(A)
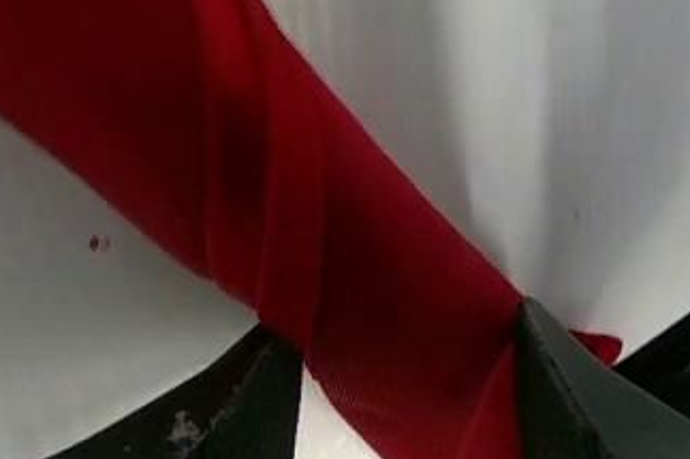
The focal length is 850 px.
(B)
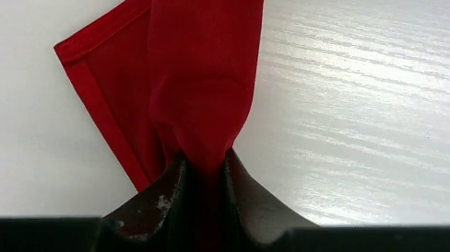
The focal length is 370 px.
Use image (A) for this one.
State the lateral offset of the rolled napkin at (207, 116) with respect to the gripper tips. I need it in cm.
left by 2.6
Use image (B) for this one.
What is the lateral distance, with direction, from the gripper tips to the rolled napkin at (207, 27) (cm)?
right by 0.3
